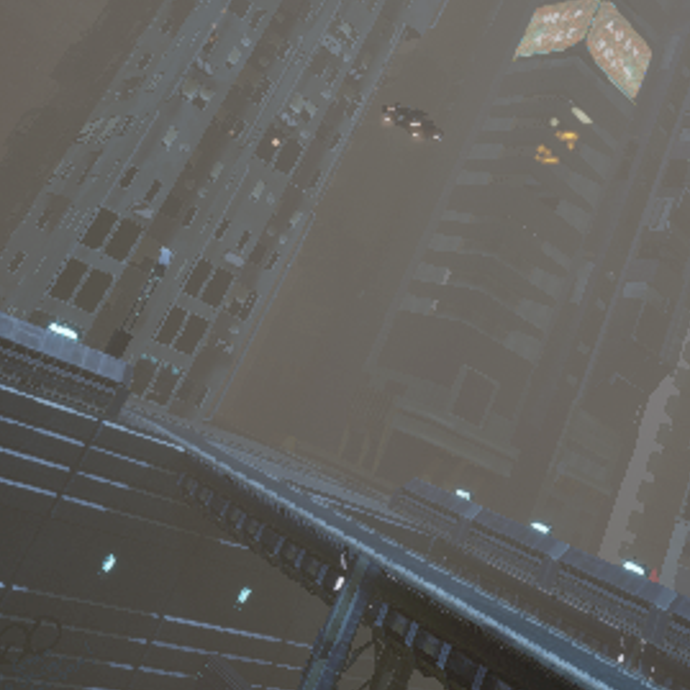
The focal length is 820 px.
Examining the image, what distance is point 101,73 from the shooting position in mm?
61196

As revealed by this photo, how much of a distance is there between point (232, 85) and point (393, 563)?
1375 inches

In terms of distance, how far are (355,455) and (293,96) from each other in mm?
28397

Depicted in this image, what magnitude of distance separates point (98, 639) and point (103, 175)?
23951mm

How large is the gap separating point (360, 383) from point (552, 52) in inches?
1293

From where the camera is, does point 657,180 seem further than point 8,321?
Yes

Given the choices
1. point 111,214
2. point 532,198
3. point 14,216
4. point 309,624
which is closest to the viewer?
point 309,624

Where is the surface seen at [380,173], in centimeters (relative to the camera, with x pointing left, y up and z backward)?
(-314, 1499, -7083)

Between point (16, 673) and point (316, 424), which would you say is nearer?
point (16, 673)

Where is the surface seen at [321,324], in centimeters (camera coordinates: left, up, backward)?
(153, 209, -7176)

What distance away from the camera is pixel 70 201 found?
5432cm

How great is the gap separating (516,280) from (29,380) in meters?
40.4

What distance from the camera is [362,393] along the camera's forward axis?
66.6 meters

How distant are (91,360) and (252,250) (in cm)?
1869

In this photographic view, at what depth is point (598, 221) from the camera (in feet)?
224

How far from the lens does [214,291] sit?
168 feet

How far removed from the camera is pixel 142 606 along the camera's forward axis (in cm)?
3713

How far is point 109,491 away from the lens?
35111 millimetres

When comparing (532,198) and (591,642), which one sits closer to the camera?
(591,642)

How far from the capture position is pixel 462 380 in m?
62.7

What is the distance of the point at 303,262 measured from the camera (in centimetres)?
7396

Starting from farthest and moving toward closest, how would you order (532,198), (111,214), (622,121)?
(622,121), (532,198), (111,214)

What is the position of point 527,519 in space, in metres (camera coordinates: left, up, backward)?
(-14.36, -13.23, -65.35)
